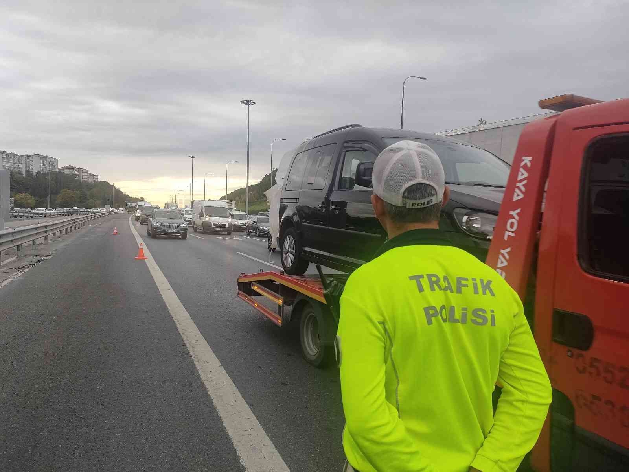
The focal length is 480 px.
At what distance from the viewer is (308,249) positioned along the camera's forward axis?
603 cm

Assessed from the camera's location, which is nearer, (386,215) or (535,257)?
(386,215)

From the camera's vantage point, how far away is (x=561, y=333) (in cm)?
230

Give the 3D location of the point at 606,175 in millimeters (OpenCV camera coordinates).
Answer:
(1378, -285, 2248)

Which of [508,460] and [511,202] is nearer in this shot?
[508,460]

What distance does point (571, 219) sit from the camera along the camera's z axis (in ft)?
7.61

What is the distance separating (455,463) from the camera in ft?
4.44

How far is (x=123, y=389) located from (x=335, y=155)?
131 inches

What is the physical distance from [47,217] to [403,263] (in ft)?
223

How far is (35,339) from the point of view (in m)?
5.77

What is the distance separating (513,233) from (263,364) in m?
3.20

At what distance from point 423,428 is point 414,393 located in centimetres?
11

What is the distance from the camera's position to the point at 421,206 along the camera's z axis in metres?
1.40

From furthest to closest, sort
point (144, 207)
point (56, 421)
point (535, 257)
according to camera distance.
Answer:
point (144, 207) > point (56, 421) > point (535, 257)

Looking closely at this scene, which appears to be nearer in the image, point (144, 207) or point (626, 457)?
point (626, 457)

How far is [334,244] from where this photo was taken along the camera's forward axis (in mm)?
5359

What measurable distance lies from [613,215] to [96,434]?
3547mm

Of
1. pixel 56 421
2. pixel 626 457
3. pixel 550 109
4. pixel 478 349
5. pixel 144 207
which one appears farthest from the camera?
pixel 144 207

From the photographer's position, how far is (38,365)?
484cm

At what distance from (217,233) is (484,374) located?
31.4 m

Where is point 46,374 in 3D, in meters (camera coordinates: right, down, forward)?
(-2.60, 1.34, 4.61)

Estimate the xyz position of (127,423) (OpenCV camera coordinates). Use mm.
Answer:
(-1423, 1423, 3617)

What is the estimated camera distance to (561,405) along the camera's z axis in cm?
230
